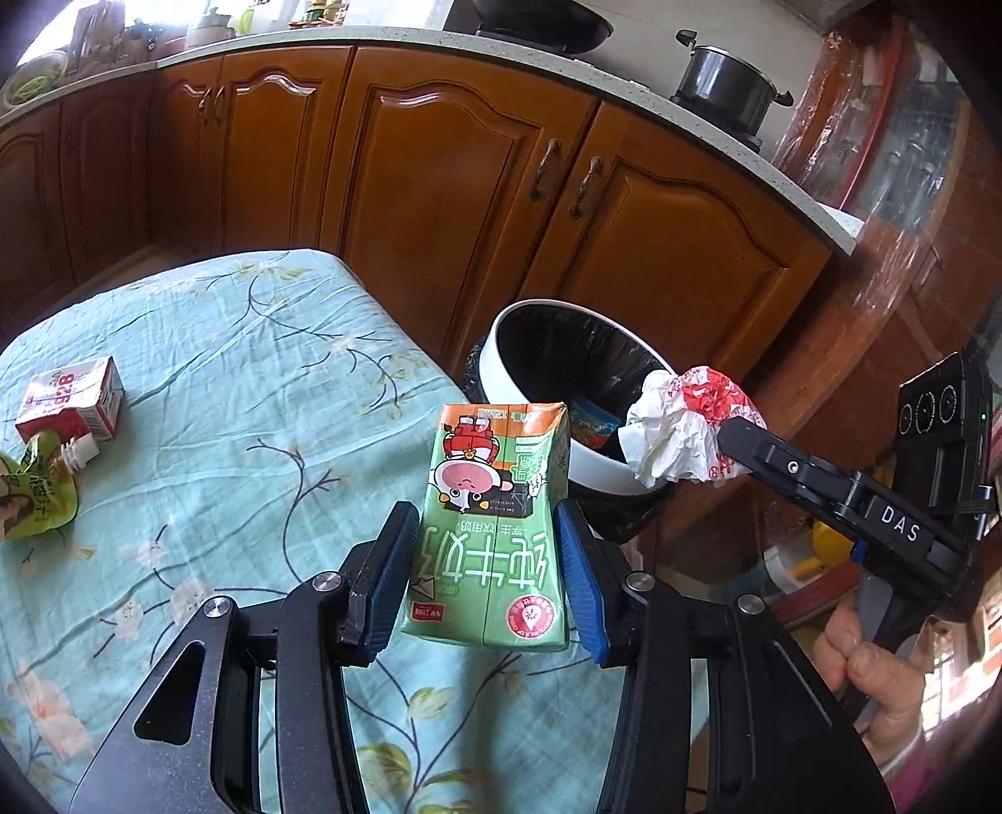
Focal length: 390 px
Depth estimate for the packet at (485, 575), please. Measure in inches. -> 4.0
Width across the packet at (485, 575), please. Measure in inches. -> 1.6
